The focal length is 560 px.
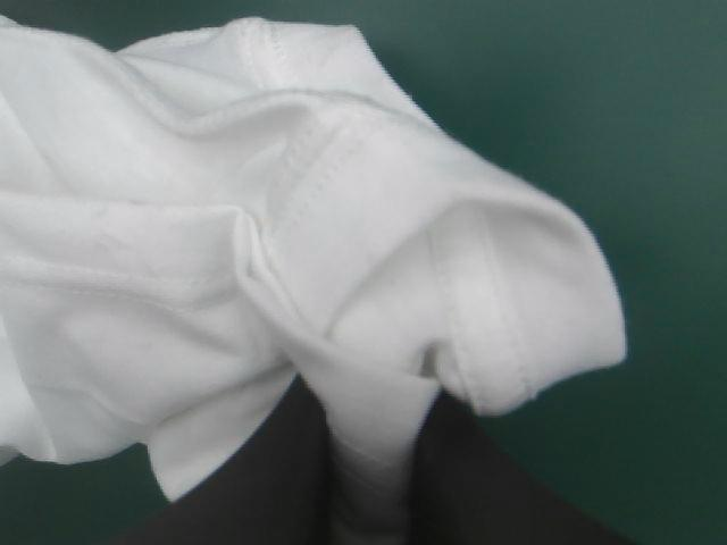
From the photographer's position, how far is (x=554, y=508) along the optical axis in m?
0.07

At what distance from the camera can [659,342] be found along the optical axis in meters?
0.16

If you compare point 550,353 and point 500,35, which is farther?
point 500,35

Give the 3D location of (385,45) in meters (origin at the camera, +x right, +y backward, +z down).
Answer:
(0.006, -0.153, -0.055)

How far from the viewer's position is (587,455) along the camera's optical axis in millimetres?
173

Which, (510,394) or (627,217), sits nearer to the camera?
(510,394)

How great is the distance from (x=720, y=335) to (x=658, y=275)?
0.078 feet

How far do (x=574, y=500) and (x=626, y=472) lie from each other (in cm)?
1.8

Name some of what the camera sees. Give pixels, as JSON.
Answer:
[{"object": "T-shirt", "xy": [228, 251]}]

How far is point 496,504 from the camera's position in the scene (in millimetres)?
68

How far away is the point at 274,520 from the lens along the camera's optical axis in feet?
0.21

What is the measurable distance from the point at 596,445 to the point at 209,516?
14.2cm

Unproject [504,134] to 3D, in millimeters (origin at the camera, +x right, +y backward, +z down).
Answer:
(39, -153, -30)

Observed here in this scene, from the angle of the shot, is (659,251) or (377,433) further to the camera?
(659,251)

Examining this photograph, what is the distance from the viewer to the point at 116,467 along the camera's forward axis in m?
0.22

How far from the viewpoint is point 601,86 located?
14.5 centimetres

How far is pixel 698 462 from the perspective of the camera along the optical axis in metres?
0.17
